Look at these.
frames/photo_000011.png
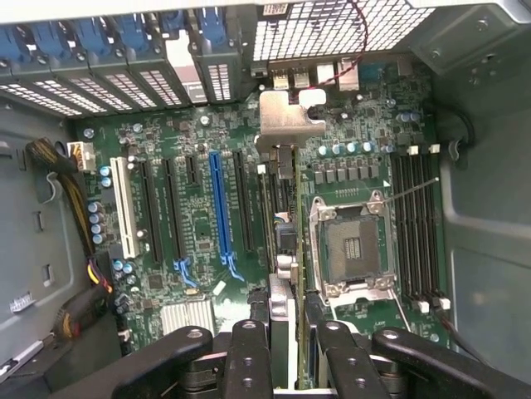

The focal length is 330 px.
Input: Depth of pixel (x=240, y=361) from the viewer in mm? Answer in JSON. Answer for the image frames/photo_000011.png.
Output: {"result_mm": 84}
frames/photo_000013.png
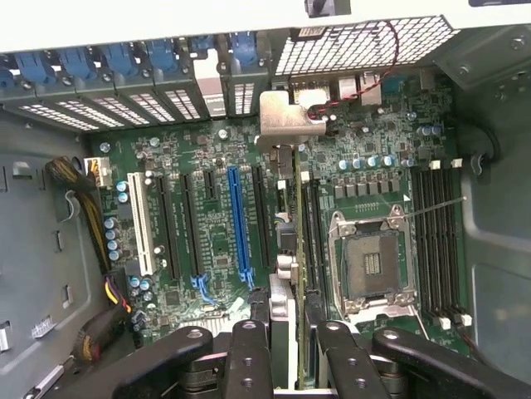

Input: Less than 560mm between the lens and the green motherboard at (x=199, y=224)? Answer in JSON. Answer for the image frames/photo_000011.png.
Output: {"result": true}
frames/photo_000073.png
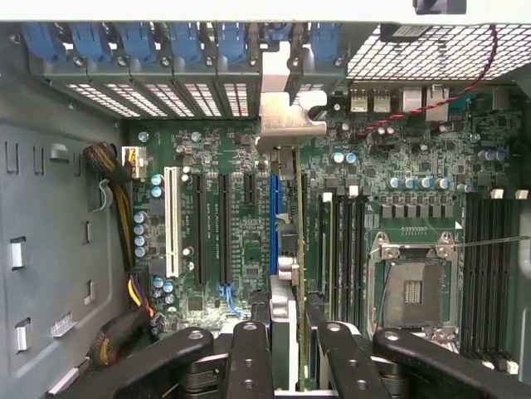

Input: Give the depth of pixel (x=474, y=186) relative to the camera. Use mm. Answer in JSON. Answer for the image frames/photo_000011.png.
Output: {"result_mm": 268}
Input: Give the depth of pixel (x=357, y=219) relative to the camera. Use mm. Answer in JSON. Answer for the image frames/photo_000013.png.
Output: {"result_mm": 294}
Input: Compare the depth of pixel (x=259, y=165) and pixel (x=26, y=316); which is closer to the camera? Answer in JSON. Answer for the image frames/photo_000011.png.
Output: {"result": "pixel (x=26, y=316)"}
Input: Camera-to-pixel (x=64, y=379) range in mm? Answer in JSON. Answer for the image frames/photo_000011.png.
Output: {"result_mm": 195}
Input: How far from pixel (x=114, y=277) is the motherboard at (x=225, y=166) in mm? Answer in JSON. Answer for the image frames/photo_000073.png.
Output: {"result_mm": 118}
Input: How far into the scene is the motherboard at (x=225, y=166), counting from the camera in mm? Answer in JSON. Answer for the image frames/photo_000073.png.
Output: {"result_mm": 262}
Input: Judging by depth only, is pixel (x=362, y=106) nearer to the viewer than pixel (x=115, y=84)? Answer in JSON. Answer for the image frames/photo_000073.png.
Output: {"result": false}
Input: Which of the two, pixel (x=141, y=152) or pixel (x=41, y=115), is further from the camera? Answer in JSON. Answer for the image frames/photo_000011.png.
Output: {"result": "pixel (x=141, y=152)"}
